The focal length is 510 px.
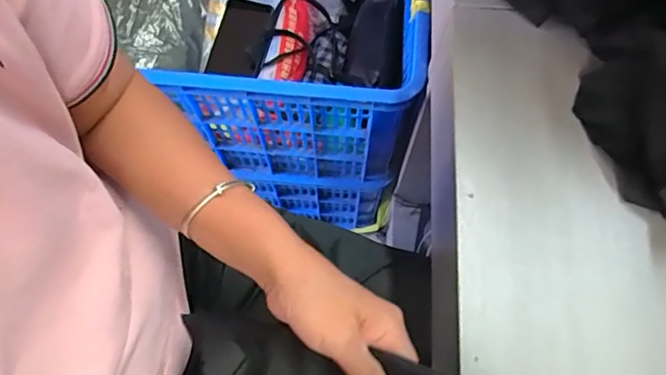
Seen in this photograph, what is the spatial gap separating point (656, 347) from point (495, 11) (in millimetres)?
326

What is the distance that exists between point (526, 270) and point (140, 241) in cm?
31.1

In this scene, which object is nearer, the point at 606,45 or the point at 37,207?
the point at 37,207

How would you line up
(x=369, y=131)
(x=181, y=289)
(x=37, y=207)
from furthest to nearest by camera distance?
1. (x=369, y=131)
2. (x=181, y=289)
3. (x=37, y=207)

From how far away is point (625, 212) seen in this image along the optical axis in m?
0.420

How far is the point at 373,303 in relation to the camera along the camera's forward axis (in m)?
0.354

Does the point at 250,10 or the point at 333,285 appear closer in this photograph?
the point at 333,285

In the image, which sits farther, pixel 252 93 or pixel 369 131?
pixel 369 131

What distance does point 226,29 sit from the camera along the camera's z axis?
860 mm

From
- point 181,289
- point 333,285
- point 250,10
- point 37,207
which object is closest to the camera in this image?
point 37,207

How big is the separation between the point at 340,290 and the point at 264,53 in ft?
1.877

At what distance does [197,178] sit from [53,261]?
127 millimetres

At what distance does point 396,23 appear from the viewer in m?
0.831

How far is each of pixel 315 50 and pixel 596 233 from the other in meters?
0.591

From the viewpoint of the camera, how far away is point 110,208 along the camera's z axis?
341 millimetres

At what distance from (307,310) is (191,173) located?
0.477 feet

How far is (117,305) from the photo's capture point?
35.9 centimetres

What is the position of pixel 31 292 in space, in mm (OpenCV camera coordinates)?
(-166, 58, 293)

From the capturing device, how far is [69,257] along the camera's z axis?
317 mm

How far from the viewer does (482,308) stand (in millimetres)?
399

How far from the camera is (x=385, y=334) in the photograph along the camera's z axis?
35.0cm

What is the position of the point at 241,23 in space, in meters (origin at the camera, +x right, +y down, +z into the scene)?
(-0.150, -0.271, 0.855)

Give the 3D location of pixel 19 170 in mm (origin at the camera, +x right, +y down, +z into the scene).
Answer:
(-156, -8, 264)
